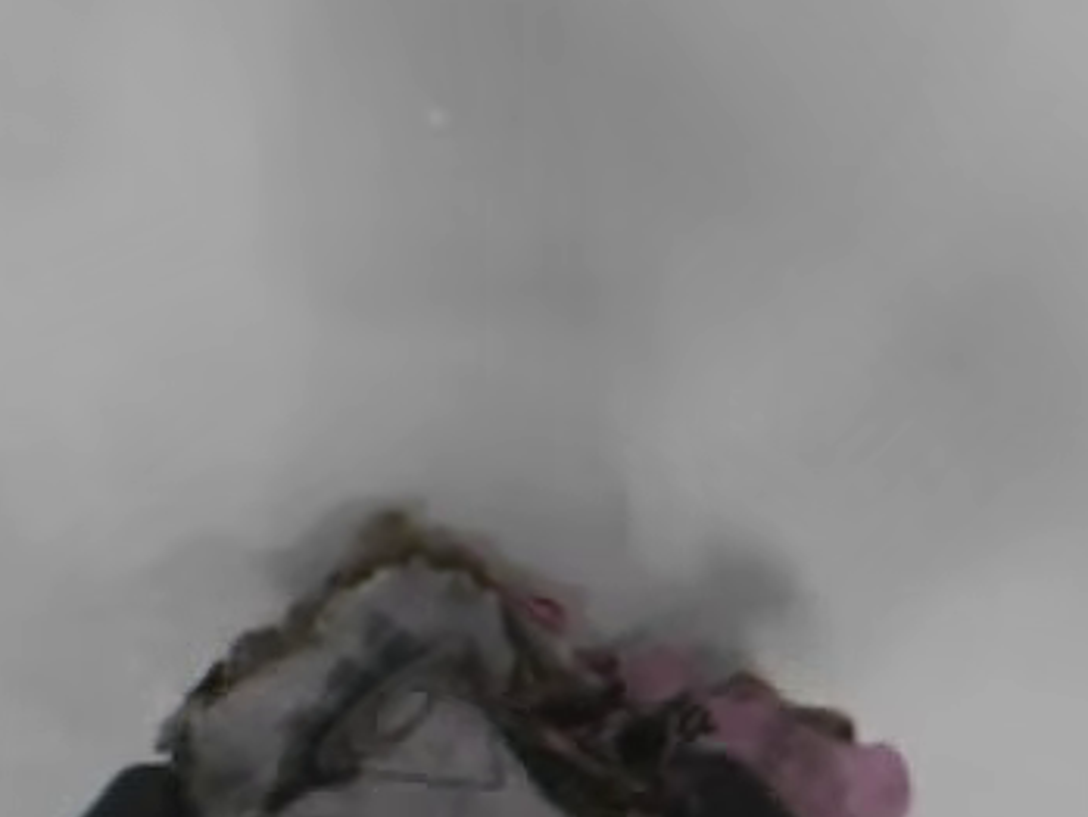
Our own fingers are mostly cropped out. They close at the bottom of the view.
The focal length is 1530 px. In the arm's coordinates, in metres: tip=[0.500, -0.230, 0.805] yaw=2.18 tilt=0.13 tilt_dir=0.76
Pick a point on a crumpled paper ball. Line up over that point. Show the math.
Crumpled paper ball: pixel (428, 728)
Spot straight below the gripper: (418, 804)
Offset right in the picture ≈ 0.000 m
Offset up in the picture ≈ 0.011 m
Picture right, in the arm's axes = (cos(yaw), sin(yaw)) = (cos(2.18), sin(2.18)) = (-0.572, 0.820)
Picture up, in the arm's axes = (-sin(yaw), cos(yaw)) = (-0.820, -0.572)
Move = offset right · picture right + offset up · picture up = 0.000 · (-0.572, 0.820) + 0.011 · (-0.820, -0.572) = (-0.009, -0.006) m
New position = tip + move = (0.500, -0.230) + (-0.009, -0.006) = (0.491, -0.236) m
Length of the move = √((-0.009)² + (-0.006)²) = 0.011 m
Already lined up (within 0.02 m)? 0.011 < 0.02, so yes
